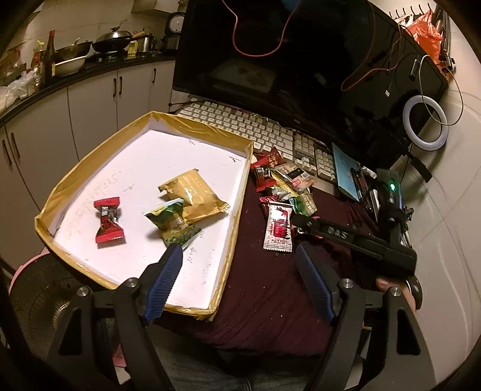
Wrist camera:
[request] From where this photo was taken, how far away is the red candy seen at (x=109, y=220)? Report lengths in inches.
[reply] 6.5 inches
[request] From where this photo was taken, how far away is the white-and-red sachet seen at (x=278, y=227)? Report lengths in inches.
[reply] 9.8 inches
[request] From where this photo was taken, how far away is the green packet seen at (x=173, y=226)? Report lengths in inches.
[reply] 7.4 inches
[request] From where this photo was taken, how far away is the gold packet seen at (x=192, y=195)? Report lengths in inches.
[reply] 8.6 inches
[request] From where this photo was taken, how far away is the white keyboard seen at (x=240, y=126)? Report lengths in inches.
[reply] 15.8 inches
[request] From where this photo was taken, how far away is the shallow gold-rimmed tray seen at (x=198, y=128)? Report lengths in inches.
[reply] 13.4 inches
